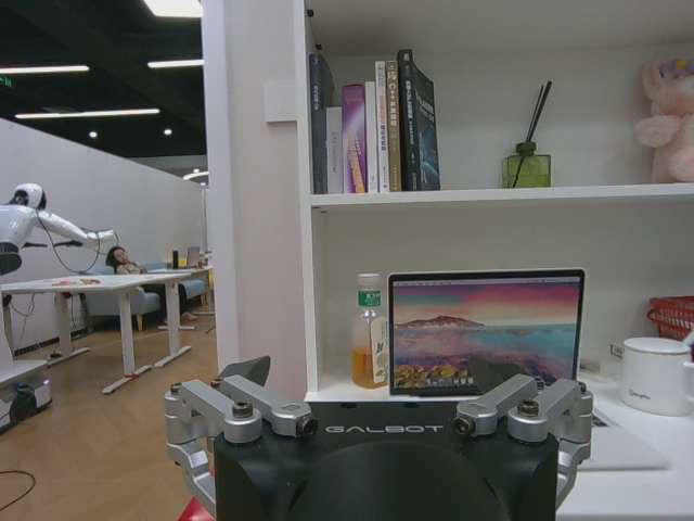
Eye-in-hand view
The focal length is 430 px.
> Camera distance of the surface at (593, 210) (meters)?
It's roughly 0.940m from the lens.
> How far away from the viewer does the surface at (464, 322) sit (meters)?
Maybe 0.656m.
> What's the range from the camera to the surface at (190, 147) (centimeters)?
It's 521.7cm away.
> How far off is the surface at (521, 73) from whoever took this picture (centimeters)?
92.2cm or so.
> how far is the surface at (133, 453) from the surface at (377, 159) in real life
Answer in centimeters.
They're about 203.8cm apart.
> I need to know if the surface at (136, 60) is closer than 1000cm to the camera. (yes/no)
yes
